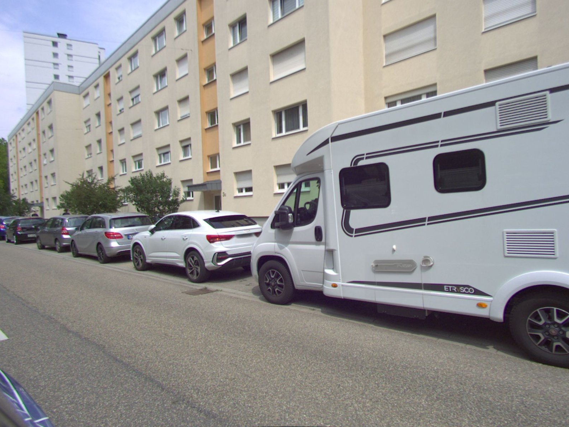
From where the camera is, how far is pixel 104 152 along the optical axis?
37.0m

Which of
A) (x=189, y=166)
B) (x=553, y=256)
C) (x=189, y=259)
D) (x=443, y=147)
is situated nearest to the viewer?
(x=553, y=256)

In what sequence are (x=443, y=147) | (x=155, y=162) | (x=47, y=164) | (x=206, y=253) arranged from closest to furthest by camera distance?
1. (x=443, y=147)
2. (x=206, y=253)
3. (x=155, y=162)
4. (x=47, y=164)

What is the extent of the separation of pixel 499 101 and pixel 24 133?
69.8 meters

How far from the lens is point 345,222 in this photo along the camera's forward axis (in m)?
4.73

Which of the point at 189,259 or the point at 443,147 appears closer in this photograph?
the point at 443,147

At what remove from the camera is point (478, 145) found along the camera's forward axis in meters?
3.55

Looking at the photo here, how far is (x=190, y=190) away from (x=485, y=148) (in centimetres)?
2036

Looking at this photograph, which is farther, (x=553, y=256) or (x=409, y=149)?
(x=409, y=149)

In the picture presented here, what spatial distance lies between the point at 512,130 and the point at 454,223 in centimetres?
105

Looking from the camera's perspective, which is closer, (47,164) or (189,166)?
(189,166)

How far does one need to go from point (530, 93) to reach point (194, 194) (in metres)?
22.4

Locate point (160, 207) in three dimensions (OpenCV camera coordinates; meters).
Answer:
(-8.18, -0.37, 23.71)

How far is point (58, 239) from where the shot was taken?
15.4 m

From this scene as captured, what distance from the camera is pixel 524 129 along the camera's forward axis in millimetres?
3299

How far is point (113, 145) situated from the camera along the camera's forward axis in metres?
34.8

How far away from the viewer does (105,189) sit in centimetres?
3154

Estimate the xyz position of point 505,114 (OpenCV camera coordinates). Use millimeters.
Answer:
(2143, -929, 3376)

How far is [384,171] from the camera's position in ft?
14.4

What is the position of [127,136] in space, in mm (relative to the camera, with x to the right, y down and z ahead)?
(-13956, -6701, 32089)

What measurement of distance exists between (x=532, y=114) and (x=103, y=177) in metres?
40.0

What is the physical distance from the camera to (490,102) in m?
3.48

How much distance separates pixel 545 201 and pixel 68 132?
157 feet
